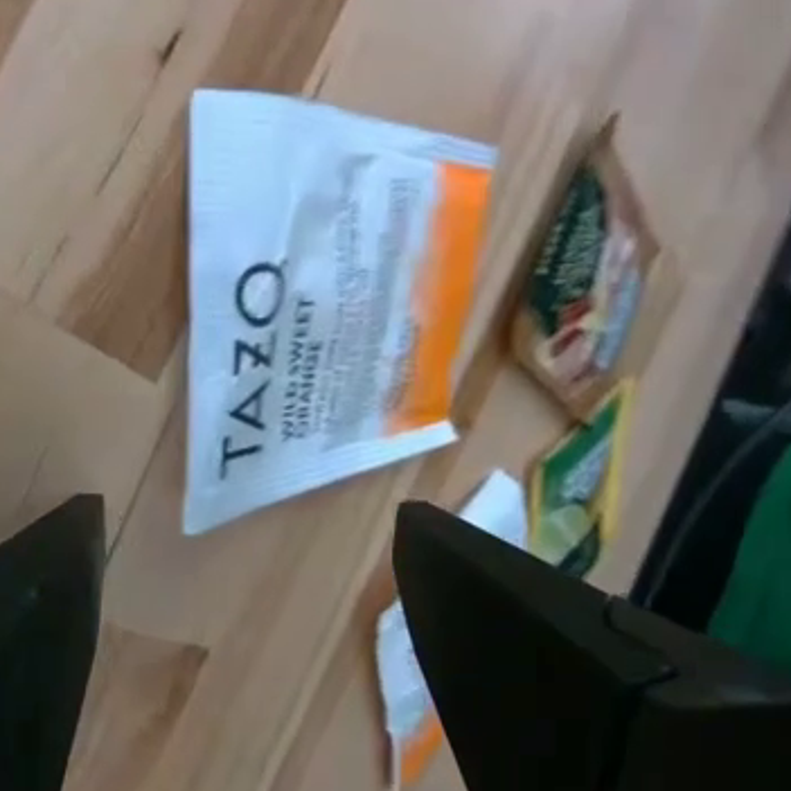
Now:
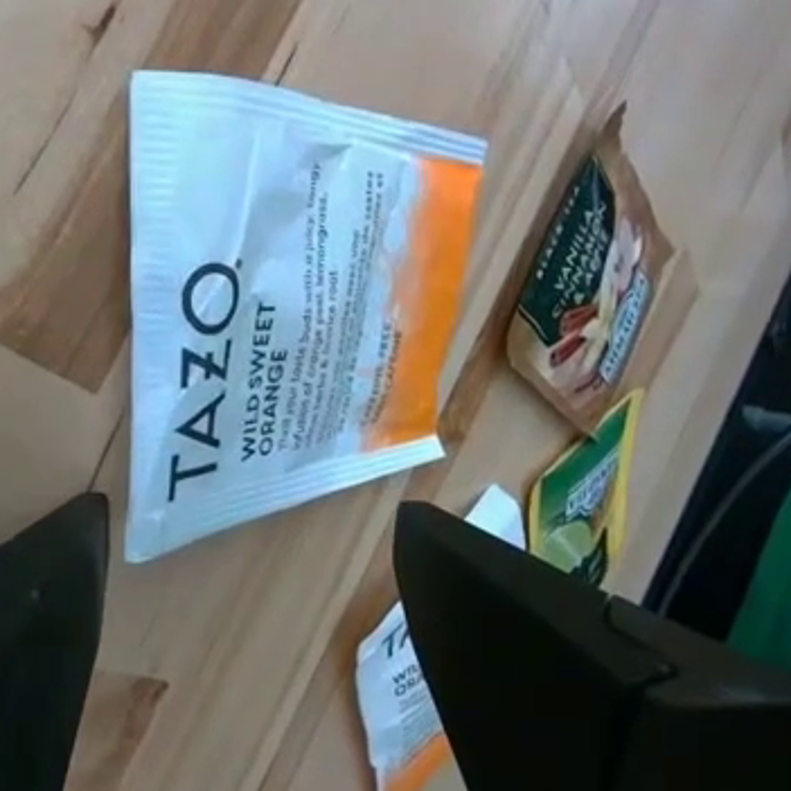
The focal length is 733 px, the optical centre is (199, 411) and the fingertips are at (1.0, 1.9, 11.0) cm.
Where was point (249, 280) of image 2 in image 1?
[292, 278]
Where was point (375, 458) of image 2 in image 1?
[395, 442]
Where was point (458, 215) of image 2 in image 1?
[471, 216]
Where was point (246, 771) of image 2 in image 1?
[278, 734]
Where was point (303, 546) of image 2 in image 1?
[331, 523]
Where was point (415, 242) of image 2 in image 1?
[433, 242]
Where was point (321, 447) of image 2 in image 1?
[349, 431]
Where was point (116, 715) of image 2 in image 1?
[165, 679]
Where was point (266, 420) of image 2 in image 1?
[303, 405]
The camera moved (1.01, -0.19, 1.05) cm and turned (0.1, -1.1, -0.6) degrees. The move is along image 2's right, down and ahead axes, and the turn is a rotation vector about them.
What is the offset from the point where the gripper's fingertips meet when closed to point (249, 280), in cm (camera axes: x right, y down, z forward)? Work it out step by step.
Match in image 1: (292, 278)
Lens distortion: small
Without the rotation = (292, 278) rotated by (-0.1, 1.1, 0.6) degrees = (308, 280)
Disparity in x = 308 - 249 = 59 px
Pixels from centre = 308 - 199 = 109 px
Depth = (focal length × move right - pixels from centre × move ahead) / disparity = (733 × 1.01 - 109 × 1.05) / 59 = (740.33 - 114.45) / 59 = 625.88 / 59 = 10.6 cm
Right of the camera = (x - centre x) × depth / focal length = (249 - 199) × 10.6 / 733 = 0.7 cm
Down from the camera = (y - centre y) × depth / focal length = (280 - 411) × 10.6 / 733 = -1.9 cm
From the fingertips = (right, down, depth) - fingertips = (0.7, -1.9, 10.6) - (1.0, 1.9, 11.0) = (-0.3, -3.8, -0.4) cm
Between the fingers? no
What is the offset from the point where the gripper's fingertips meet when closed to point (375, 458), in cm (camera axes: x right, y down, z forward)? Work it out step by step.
Match in image 1: (395, 442)
Lens distortion: small
Without the rotation = (395, 442) rotated by (-0.1, 1.1, 0.6) degrees = (410, 446)
Disparity in x = 410 - 375 = 35 px
Pixels from centre = 410 - 199 = 211 px
Depth = (focal length × move right - pixels from centre × move ahead) / disparity = (733 × 1.01 - 211 × 1.05) / 35 = (740.33 - 221.55) / 35 = 518.78 / 35 = 14.8 cm
Right of the camera = (x - centre x) × depth / focal length = (375 - 199) × 14.8 / 733 = 3.6 cm
Down from the camera = (y - centre y) × depth / focal length = (458 - 411) × 14.8 / 733 = 0.9 cm
From the fingertips = (right, down, depth) - fingertips = (3.6, 0.9, 14.8) - (1.0, 1.9, 11.0) = (2.6, -1.0, 3.8) cm
Between the fingers? no
